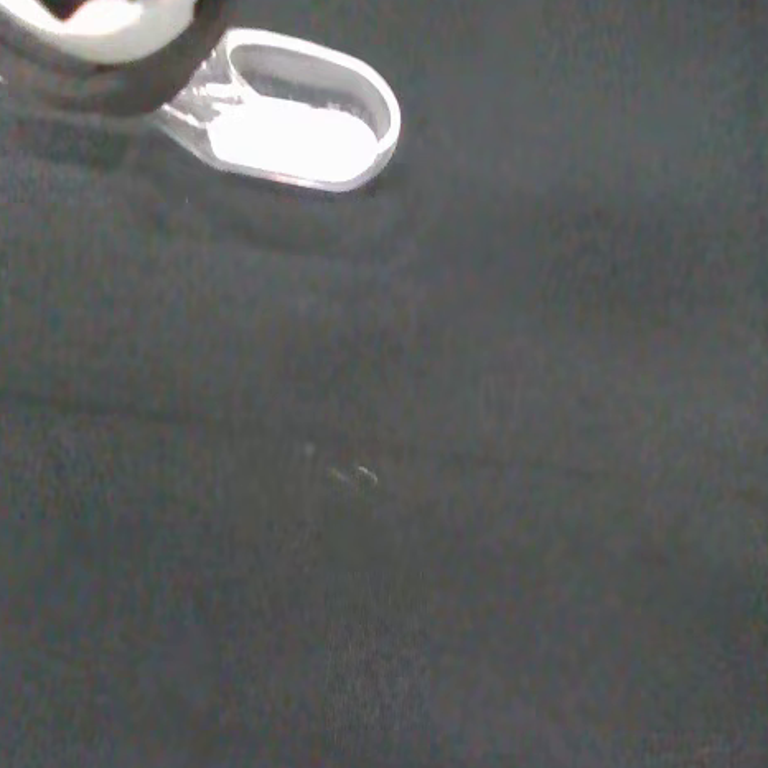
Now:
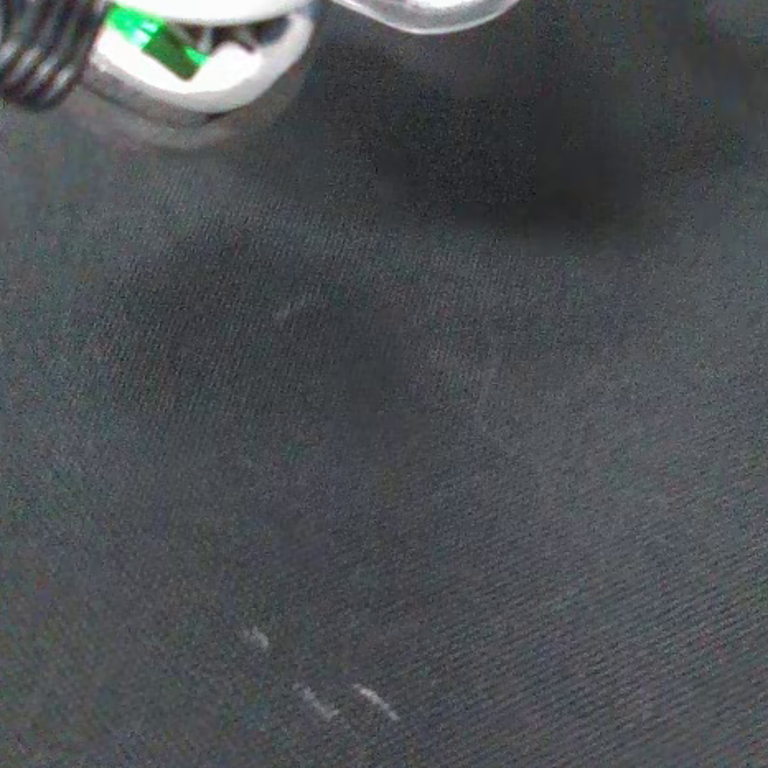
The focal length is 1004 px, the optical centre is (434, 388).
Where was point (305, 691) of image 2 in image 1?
[334, 471]
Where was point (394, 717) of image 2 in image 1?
[377, 480]
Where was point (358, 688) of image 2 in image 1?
[359, 468]
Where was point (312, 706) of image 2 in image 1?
[338, 477]
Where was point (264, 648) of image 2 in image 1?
[313, 454]
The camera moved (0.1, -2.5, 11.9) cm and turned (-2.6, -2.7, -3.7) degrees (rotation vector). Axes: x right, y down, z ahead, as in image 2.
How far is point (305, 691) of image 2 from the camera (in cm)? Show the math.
Match in image 1: (334, 471)
Lens distortion: small
Without the rotation = (334, 471) rotated by (2.6, 2.7, 3.7) degrees = (378, 420)
Parallax in y = 420 - 691 = -271 px
Pixels from centre = 420 - 388 = 32 px
Depth = (focal length · move down - pixels from centre · move ahead) / parallax = (1004 · (-2.5) - 32 · 11.9) / (-271) = (-2510 - 380.8) / (-271) = -2890.8 / (-271) = 10.7 cm
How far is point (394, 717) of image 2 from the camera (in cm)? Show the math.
Match in image 1: (377, 480)
Lens distortion: small
Without the rotation = (377, 480) rotated by (2.6, 2.7, 3.7) degrees = (420, 432)
Parallax in y = 432 - 717 = -285 px
Pixels from centre = 432 - 388 = 44 px
Depth = (focal length · move down - pixels from centre · move ahead) / parallax = (1004 · (-2.5) - 44 · 11.9) / (-285) = (-2510 - 523.6) / (-285) = -3033.6 / (-285) = 10.6 cm
